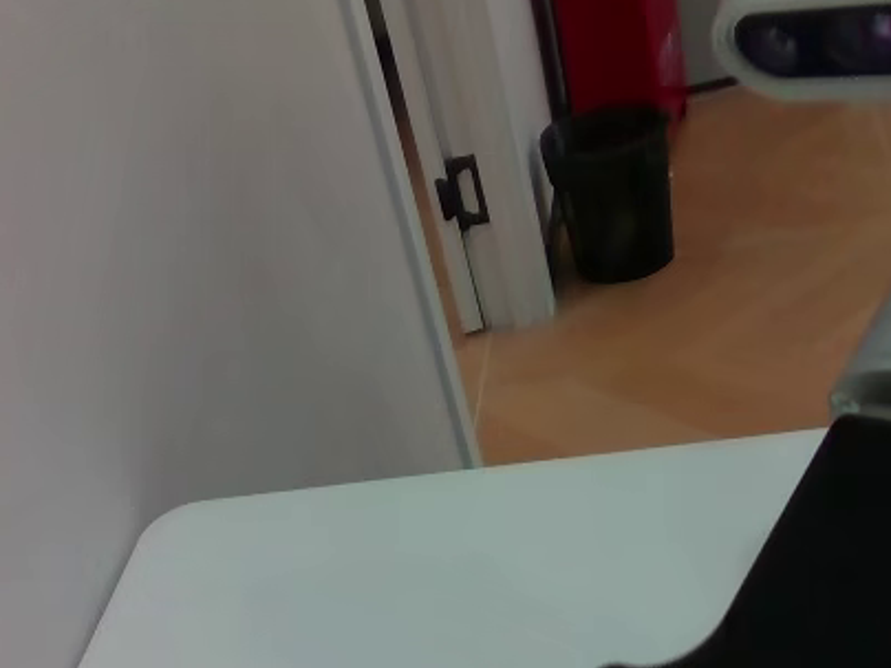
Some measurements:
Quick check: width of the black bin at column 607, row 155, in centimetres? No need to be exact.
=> 18 centimetres
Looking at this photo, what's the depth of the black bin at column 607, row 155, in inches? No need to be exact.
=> 83 inches
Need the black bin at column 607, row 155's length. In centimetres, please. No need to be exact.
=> 28 centimetres
